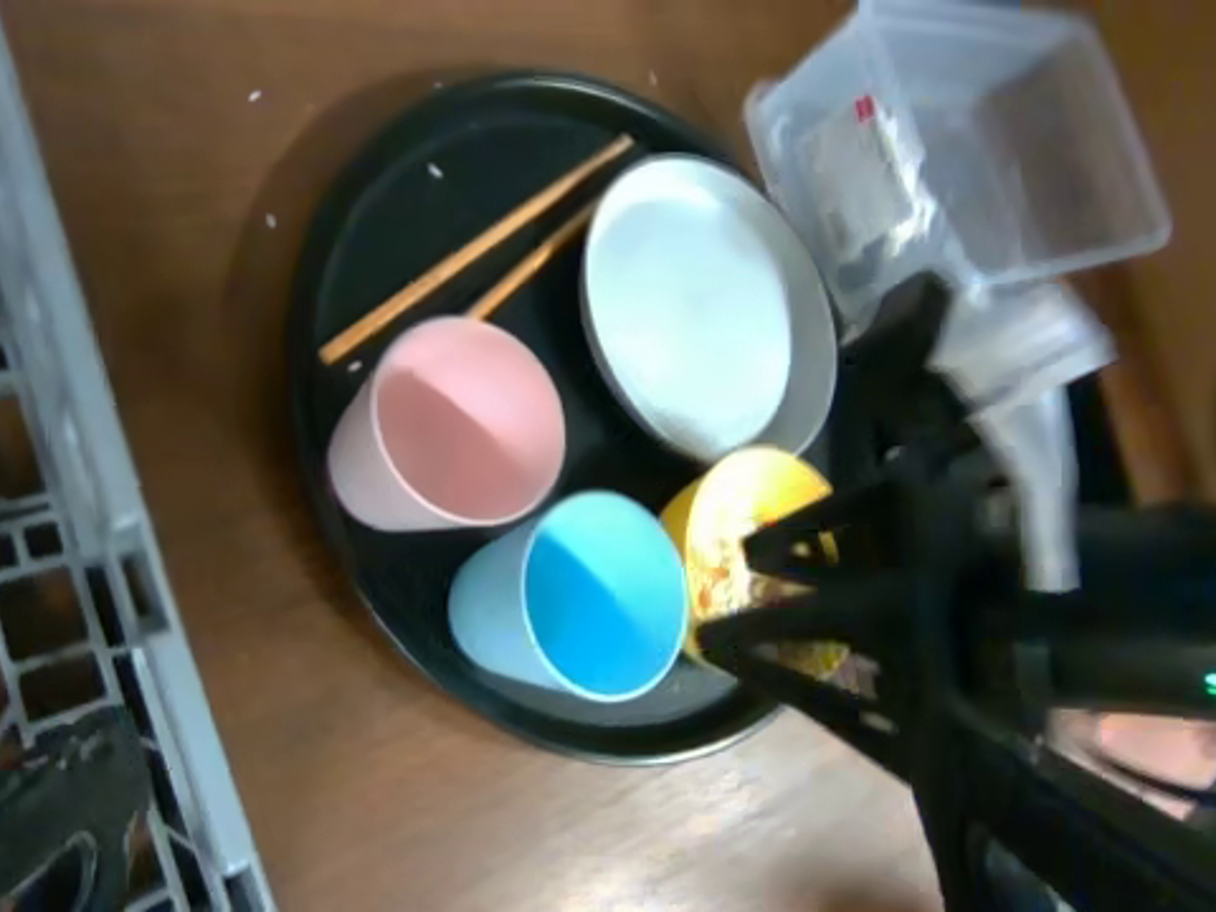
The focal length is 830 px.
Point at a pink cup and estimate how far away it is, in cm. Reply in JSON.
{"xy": [447, 439], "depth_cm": 34.5}
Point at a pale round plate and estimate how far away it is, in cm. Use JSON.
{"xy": [705, 300], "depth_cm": 48.7}
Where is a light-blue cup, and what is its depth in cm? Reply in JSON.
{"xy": [571, 586], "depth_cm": 36.4}
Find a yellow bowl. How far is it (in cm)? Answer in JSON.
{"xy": [763, 482], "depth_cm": 43.0}
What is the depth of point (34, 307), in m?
0.233
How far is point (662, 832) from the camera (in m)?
0.401
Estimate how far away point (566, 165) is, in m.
0.454
